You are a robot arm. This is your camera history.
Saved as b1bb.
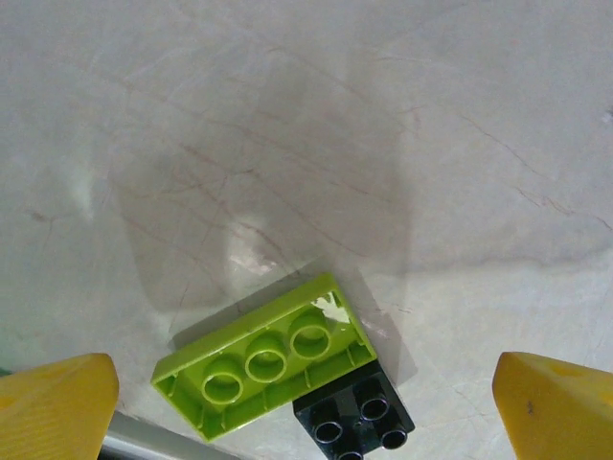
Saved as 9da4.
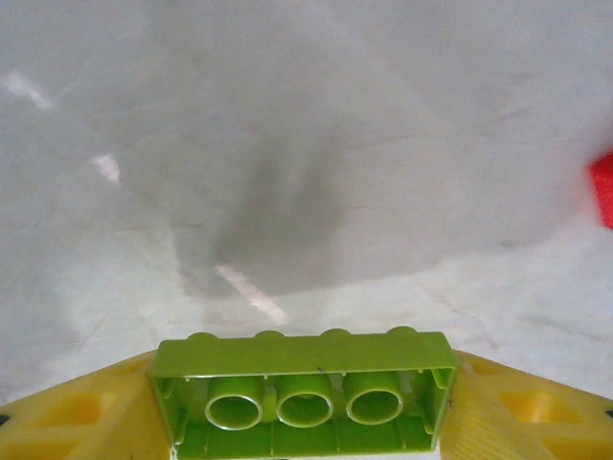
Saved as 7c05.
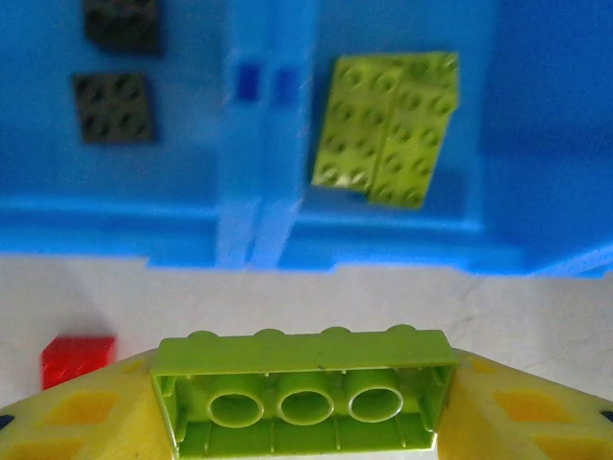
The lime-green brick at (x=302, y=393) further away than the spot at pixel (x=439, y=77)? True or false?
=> False
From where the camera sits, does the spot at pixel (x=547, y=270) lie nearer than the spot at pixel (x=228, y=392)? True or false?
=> False
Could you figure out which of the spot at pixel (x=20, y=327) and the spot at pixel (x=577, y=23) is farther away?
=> spot at pixel (x=20, y=327)
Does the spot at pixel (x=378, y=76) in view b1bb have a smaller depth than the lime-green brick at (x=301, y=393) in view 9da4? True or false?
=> False
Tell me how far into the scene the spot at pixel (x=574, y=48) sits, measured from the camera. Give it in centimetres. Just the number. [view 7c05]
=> 17.4
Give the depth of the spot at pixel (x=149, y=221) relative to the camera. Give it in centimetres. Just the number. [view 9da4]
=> 10.7
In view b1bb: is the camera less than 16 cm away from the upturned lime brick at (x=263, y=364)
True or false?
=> True
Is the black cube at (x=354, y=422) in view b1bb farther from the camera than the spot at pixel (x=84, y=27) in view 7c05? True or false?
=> False
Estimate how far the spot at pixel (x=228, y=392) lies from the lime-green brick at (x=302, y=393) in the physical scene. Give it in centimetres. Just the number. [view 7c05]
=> 1.8
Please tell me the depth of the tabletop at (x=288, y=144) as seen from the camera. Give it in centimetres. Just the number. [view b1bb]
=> 10.6
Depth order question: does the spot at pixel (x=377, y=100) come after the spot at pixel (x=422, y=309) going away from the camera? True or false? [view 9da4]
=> False
